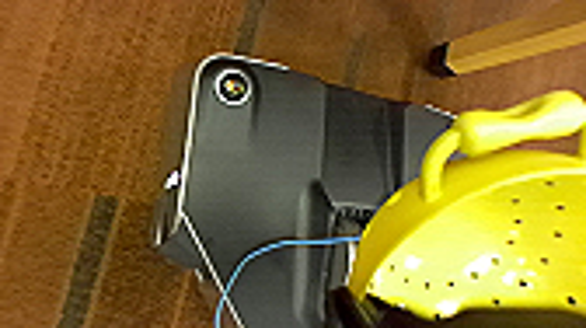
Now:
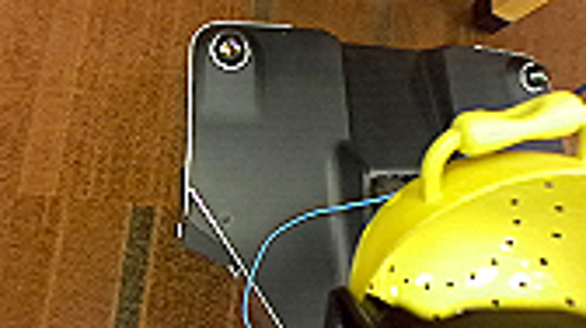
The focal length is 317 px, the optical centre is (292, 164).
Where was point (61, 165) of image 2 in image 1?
[20, 146]
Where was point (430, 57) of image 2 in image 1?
[394, 110]
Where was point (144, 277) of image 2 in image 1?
[99, 264]
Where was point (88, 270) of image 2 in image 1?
[41, 254]
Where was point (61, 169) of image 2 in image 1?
[20, 149]
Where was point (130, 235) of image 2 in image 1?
[90, 223]
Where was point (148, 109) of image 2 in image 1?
[123, 99]
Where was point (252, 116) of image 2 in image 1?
[244, 150]
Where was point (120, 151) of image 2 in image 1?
[88, 139]
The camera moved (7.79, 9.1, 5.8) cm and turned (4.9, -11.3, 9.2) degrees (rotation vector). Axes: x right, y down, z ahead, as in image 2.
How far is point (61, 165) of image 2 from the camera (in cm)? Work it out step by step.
Same point in image 1: (20, 146)
Lens distortion: small
Corrected for the turn = (20, 146) rotated by (-4.9, 11.3, -9.2) degrees = (115, 207)
Parallax in x = 115 - 61 = 54 px
Pixels from centre = 115 - 292 = -177 px
Depth = (focal length * move right - pixels from centre * move ahead) / parallax = (317 * 7.79 - (-177) * 5.8) / 54 = (2469.43 - (-1026.6)) / 54 = 3496.03 / 54 = 64.7 cm
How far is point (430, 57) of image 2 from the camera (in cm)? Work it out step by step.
Same point in image 1: (394, 110)
Lens distortion: small
Corrected for the turn = (394, 110) rotated by (-4.9, 11.3, -9.2) degrees = (458, 112)
Parallax in y = 112 - 57 = 55 px
Pixels from centre = 112 - 164 = -52 px
Depth = (focal length * move down - pixels from centre * move ahead) / parallax = (317 * 9.1 - (-52) * 5.8) / 55 = (2884.7 - (-301.6)) / 55 = 3186.3 / 55 = 57.9 cm
